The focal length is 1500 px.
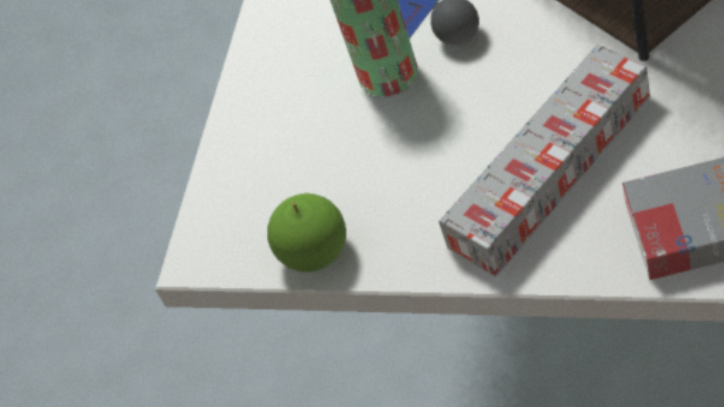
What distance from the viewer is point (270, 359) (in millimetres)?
2039

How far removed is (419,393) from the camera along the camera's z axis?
6.409 ft

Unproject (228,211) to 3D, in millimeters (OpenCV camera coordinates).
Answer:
(-111, 6, 1256)

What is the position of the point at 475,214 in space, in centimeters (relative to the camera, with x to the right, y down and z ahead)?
(8.7, 0.8, 114.6)

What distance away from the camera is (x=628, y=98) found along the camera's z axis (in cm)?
119.4

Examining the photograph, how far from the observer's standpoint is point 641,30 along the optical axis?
1.218 m

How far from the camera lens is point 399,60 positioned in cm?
125.8

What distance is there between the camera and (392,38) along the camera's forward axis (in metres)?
1.237

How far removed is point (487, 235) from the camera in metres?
1.132

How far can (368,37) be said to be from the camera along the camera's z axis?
1.226 metres

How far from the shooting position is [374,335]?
6.636 ft

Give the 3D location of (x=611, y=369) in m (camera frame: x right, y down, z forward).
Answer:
(0.318, 0.212, 1.908)
